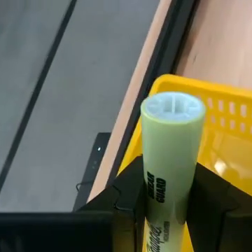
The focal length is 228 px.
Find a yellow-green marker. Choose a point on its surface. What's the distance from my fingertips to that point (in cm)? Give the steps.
Where the fingertips would meet: at (164, 167), depth ≈ 11.0 cm
Yellow-green marker: at (167, 168), depth ≈ 7.0 cm
Ahead = object depth - fingertip depth = 7.0 - 11.0 = -4.0 cm
Right of the fingertips ≈ -0.3 cm
Down from the fingertips ≈ -0.7 cm
Straight-line distance = √(ahead² + right² + down²) = √((-4.0)² + (-0.3)² + (-0.7)²) = 4.1 cm
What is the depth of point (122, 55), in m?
1.401
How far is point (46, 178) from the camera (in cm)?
139.0
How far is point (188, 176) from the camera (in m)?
0.074
